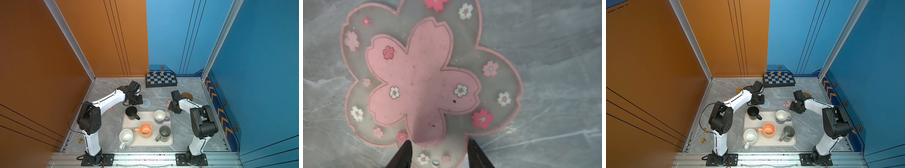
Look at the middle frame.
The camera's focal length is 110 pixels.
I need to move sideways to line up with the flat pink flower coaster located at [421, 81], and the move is 1.3 cm left.
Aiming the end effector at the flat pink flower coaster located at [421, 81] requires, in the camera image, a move up.
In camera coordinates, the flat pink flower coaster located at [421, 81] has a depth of 9.4 cm.
